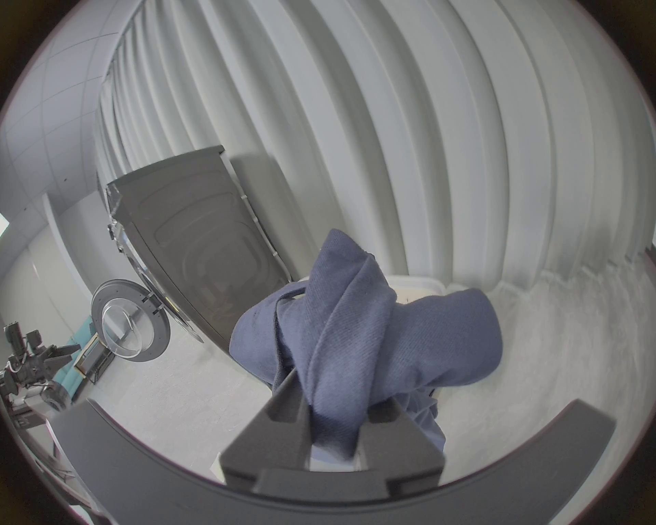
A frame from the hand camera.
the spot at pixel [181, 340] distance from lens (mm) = 1100
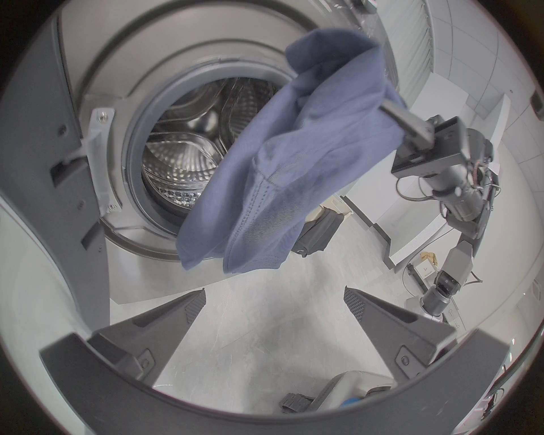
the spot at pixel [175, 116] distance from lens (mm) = 298
